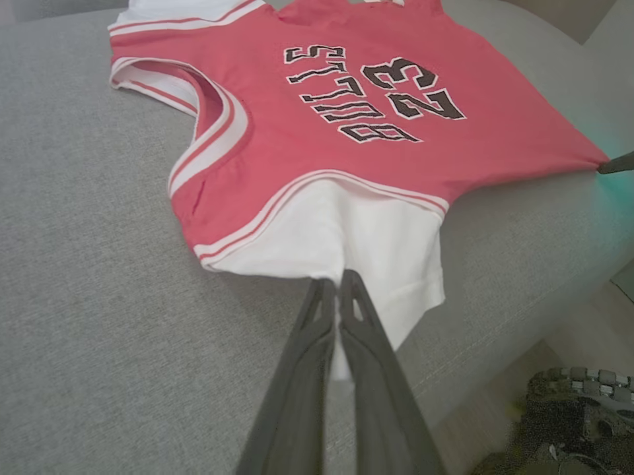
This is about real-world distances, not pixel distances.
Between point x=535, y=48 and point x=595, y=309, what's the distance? 618 millimeters.
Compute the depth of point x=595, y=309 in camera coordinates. 711 millimeters.
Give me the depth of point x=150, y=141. 241 millimeters.
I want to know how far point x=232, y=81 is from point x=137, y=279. 177 millimeters.
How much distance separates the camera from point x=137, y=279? 191 millimeters.
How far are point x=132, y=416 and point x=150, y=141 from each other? 180 millimeters.
